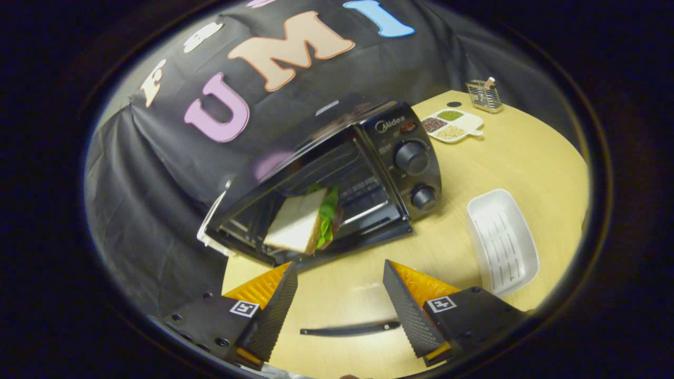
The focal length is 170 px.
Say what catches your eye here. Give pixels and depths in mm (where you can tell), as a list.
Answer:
- slim dark strip (350, 330)
- empty white tray (503, 242)
- sandwich (305, 221): 216 mm
- small wire holder (484, 95)
- toaster oven (368, 173)

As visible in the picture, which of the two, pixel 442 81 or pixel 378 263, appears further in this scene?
pixel 442 81

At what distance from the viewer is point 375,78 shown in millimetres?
477

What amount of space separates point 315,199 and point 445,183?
0.744 ft

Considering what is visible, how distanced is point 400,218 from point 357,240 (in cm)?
7.6

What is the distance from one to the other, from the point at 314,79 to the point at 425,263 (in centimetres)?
67.8

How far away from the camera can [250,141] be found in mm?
633

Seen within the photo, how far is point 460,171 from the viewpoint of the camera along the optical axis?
0.263 meters

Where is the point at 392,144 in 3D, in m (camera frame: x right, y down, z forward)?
(0.048, -0.056, 0.151)

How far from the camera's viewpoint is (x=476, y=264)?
6.08 inches

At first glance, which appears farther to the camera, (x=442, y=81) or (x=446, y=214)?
(x=442, y=81)

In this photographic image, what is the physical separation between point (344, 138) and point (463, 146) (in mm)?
312

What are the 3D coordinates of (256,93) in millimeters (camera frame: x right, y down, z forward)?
(-318, -442, 476)

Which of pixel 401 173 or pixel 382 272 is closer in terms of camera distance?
pixel 401 173

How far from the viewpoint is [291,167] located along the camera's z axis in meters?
0.159

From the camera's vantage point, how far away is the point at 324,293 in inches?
9.43

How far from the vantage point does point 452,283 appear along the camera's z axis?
157mm

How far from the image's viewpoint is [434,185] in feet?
0.630
